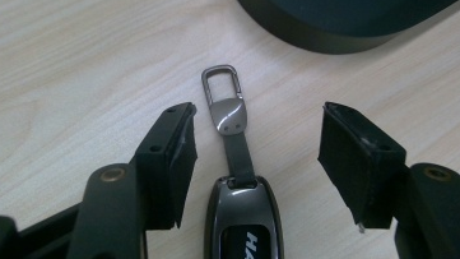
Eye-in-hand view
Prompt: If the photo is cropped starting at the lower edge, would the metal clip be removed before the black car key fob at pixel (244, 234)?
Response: no

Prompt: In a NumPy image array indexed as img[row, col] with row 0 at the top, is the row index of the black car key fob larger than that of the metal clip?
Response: yes

